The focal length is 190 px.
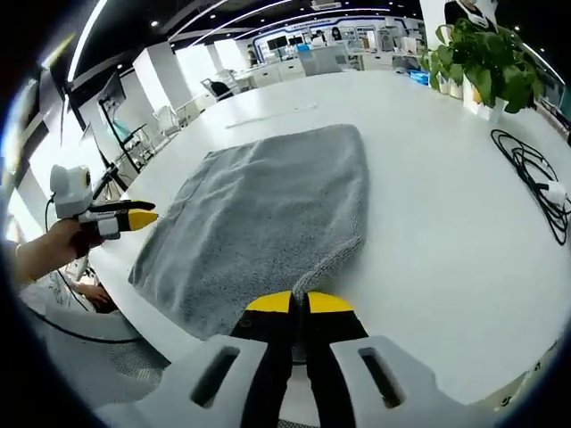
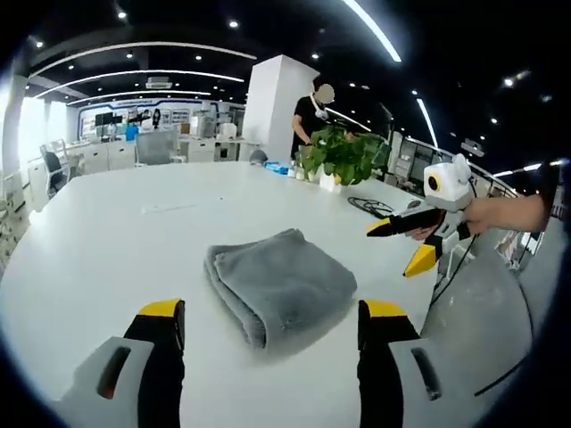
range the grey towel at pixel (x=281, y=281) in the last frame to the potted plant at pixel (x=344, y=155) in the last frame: 67.8 cm
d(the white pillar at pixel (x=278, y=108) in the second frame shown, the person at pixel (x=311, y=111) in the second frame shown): 191.2 cm
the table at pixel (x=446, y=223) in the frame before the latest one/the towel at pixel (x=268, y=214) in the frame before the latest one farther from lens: the towel
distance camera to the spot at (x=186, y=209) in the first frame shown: 29.5 cm
